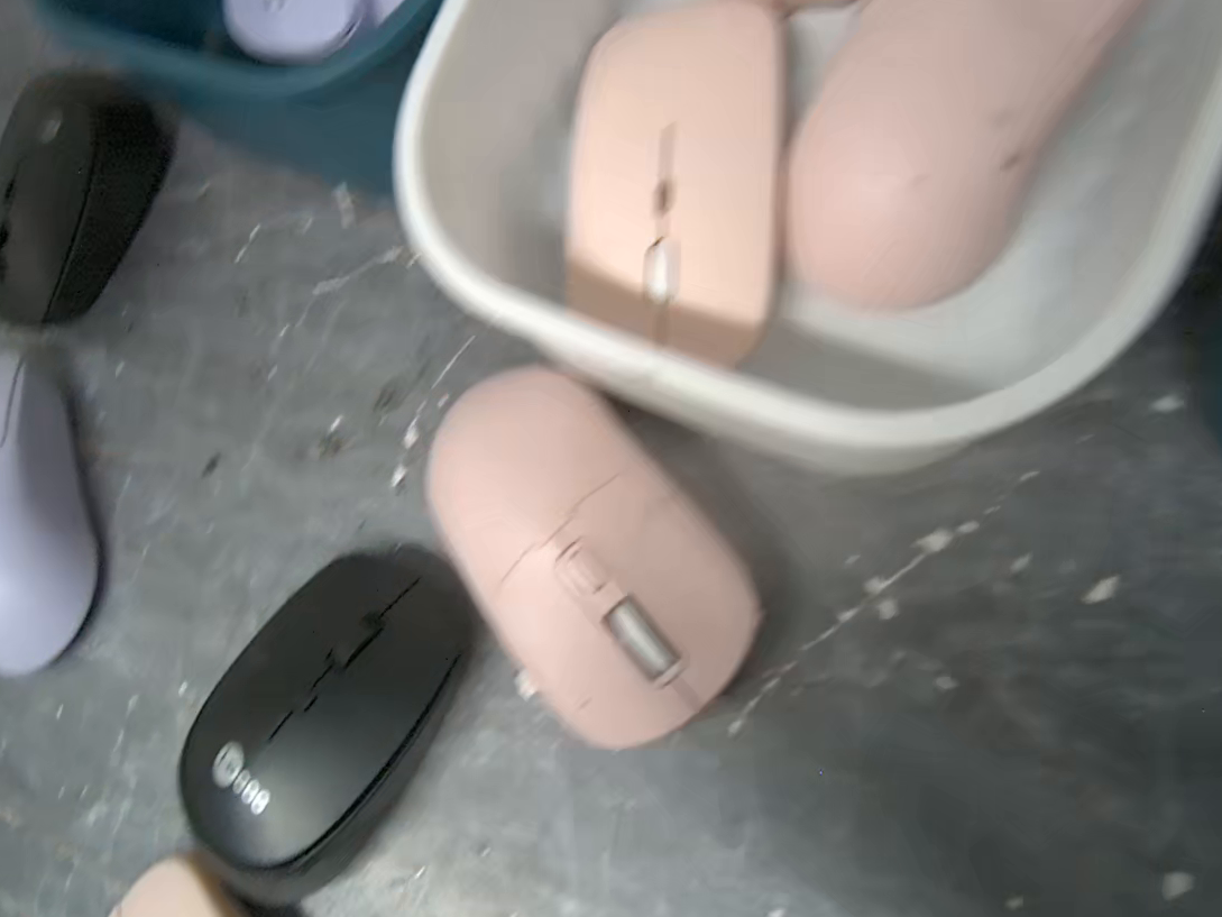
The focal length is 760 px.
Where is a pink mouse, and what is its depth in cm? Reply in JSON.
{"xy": [605, 580], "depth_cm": 17.9}
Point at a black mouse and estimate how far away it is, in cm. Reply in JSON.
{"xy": [313, 725], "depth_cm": 20.2}
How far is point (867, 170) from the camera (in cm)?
17.6
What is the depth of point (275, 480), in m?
0.25
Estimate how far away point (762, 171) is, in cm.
19.4
